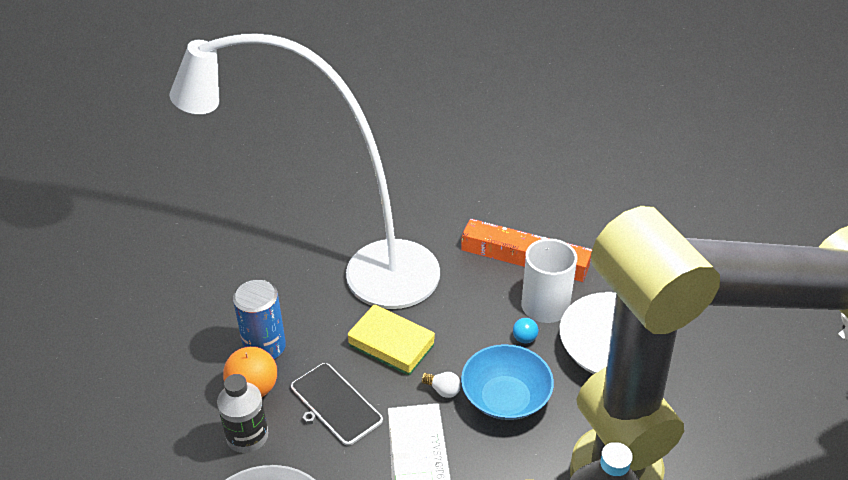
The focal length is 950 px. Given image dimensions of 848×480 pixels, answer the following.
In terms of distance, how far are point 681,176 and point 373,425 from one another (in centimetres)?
79.9

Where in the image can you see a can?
(260, 317)

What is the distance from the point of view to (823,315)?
5.019 ft

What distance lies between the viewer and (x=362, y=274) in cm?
157.8

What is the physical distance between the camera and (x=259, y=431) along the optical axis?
4.366ft

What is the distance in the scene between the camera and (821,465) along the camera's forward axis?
1325mm

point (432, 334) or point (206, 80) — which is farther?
point (432, 334)

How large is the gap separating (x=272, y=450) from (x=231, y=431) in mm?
71

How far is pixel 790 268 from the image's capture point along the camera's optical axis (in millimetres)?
1058

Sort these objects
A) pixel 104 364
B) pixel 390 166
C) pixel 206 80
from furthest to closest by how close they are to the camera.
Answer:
pixel 390 166 > pixel 104 364 > pixel 206 80

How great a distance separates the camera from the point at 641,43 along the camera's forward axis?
212.8cm

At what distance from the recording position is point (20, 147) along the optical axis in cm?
186.4

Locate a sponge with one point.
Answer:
(391, 339)

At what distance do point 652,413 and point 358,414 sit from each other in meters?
0.438

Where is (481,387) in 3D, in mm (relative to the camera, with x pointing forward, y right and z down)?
(1420, 86, 221)

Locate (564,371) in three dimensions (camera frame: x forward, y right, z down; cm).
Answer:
(144.9, 21.5, 20.1)

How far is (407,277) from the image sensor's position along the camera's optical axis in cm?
157.2

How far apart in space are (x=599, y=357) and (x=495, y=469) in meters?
0.261

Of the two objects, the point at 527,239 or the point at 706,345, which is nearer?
the point at 706,345
